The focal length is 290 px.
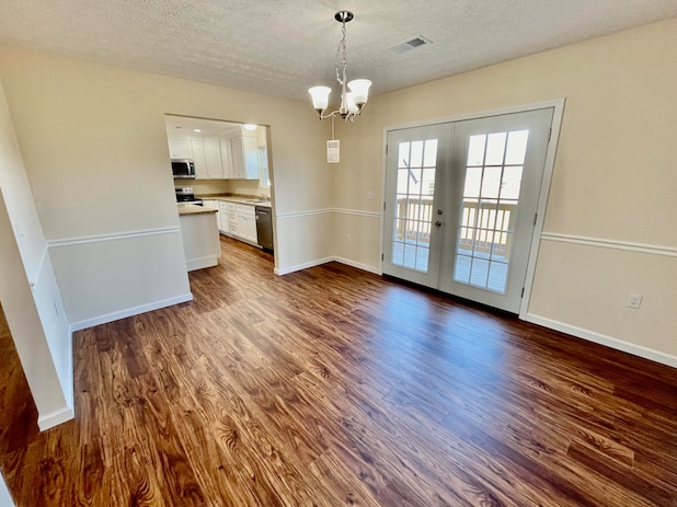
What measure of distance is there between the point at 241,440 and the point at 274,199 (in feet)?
9.92

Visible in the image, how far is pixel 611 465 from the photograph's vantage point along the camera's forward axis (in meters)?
1.53

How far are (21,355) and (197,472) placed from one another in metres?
1.19

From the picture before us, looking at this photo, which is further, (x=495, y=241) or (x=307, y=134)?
(x=307, y=134)

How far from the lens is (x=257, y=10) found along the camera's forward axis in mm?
1774

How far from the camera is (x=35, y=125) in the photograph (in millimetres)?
2328

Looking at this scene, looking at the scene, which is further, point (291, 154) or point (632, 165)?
point (291, 154)

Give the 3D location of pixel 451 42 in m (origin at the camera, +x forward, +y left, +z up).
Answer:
(2.26, -0.88, 1.64)

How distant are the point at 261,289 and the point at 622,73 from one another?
3.93 m

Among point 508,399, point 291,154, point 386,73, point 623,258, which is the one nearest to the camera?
point 508,399

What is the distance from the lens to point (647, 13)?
1.89m

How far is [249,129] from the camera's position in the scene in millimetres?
6051

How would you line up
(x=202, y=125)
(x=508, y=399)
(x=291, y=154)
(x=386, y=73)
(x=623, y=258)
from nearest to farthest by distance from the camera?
(x=508, y=399), (x=623, y=258), (x=386, y=73), (x=291, y=154), (x=202, y=125)

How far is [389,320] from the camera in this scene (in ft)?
9.83

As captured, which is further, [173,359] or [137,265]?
[137,265]

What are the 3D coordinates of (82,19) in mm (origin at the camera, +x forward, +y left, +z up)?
(1827, 1633, 1498)

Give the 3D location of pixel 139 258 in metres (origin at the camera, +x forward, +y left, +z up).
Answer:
(3.05, 2.11, -0.06)

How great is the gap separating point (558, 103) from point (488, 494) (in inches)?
112

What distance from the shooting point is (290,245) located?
4356 millimetres

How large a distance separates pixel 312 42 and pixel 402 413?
2.71 m

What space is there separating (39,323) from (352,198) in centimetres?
360

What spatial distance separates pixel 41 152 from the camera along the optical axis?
7.82 feet

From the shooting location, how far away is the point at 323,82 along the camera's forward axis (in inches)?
123
